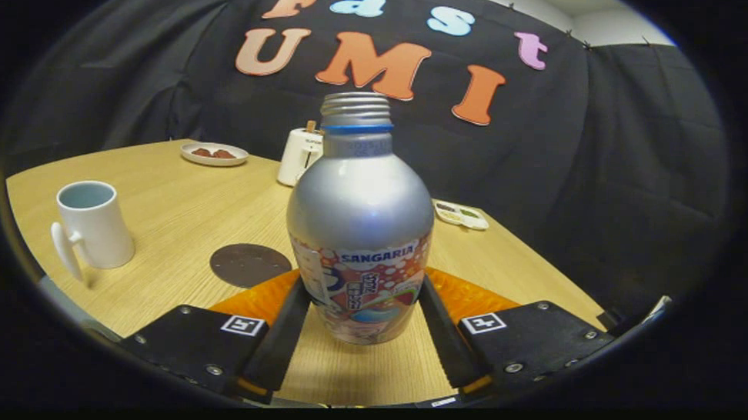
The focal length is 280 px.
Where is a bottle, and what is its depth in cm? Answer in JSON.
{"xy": [361, 214], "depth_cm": 8.6}
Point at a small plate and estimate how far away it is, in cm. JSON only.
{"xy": [207, 160], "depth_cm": 55.7}
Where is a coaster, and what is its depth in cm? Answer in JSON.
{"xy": [245, 264], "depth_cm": 23.2}
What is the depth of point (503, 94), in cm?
80.5
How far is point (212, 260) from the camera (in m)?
0.217
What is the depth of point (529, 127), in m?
0.820
